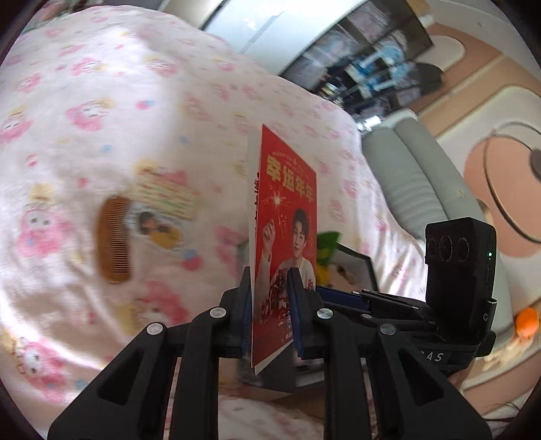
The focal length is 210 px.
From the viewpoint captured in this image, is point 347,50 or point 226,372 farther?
point 347,50

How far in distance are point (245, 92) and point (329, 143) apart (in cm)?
42.9

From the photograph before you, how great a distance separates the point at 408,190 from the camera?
0.94m

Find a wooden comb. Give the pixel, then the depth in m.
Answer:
(114, 239), 0.210 m

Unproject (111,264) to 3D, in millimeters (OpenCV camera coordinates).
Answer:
(-189, 52, 195)

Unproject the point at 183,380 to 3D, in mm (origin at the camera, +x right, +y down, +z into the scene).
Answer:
(-25, 47, 45)

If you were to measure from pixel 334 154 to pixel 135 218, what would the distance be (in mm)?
786

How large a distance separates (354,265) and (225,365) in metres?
0.38

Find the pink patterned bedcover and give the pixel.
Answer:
(101, 118)

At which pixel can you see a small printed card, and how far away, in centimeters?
(158, 230), 26.0 centimeters

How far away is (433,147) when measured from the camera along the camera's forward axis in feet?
3.13

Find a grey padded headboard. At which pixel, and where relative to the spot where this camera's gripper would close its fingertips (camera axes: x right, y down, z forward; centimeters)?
(416,176), offset (85.0, -29.1, 82.1)

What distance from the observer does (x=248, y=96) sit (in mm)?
625

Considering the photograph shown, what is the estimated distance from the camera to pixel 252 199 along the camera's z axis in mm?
113

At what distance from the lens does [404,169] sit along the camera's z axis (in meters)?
1.01

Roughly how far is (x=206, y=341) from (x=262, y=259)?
2.22 inches

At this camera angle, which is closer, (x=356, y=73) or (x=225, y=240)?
(x=225, y=240)

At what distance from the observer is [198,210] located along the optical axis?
0.32 meters

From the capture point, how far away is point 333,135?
0.92 m

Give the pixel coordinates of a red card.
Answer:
(286, 244)

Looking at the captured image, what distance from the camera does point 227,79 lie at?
0.58 meters

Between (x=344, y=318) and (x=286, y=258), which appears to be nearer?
(x=344, y=318)
